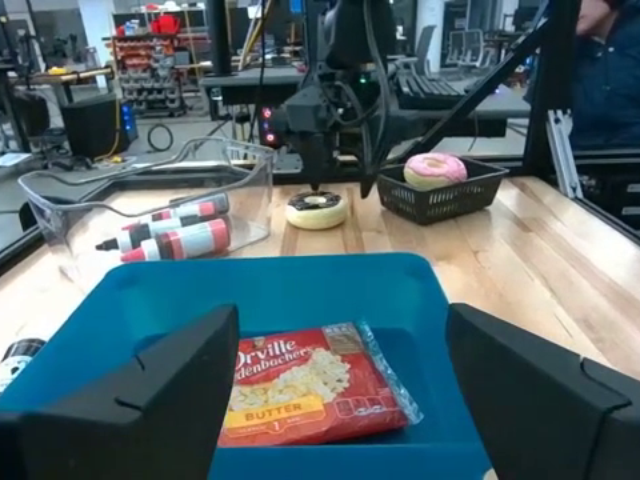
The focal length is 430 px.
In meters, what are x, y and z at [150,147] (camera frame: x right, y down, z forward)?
(-1.814, -0.986, 4.546)

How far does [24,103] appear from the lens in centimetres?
385.9

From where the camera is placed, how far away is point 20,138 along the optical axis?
150.85 inches

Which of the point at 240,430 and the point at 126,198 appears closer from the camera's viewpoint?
the point at 240,430

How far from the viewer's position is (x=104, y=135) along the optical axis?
416.1cm

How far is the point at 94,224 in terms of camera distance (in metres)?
0.423

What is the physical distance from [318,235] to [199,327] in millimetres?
462

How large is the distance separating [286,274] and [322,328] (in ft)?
0.172

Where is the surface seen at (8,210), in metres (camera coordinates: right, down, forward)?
(-2.358, -0.227, 3.170)

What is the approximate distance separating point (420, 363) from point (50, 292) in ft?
1.251

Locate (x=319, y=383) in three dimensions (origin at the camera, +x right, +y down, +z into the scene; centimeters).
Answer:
(-0.1, 9.6, 28.8)

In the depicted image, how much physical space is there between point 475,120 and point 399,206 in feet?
1.538

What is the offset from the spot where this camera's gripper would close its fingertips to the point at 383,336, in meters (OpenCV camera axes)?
(0.045, 0.060, 0.247)

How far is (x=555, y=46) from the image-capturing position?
64.3 cm

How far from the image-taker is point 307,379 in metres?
0.290

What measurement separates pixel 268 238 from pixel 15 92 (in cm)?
440.7

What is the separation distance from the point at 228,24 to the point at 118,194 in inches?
23.09

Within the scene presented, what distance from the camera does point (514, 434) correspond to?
7.9cm

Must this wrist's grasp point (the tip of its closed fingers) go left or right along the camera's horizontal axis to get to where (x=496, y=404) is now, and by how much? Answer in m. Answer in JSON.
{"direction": "right", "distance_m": 0.028}

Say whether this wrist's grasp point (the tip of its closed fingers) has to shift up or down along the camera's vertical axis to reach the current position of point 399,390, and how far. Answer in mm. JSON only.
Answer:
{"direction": "down", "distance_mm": 80}

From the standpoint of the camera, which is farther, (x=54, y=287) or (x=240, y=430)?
(x=54, y=287)

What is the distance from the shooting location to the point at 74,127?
3.947m

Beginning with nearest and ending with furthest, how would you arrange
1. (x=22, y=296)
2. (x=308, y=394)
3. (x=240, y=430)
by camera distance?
(x=240, y=430), (x=308, y=394), (x=22, y=296)

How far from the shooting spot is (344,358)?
1.015ft

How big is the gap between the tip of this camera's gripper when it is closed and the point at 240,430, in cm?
18.1

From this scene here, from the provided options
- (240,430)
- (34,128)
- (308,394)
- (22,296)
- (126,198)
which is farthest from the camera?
(34,128)

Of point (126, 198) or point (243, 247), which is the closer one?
point (243, 247)
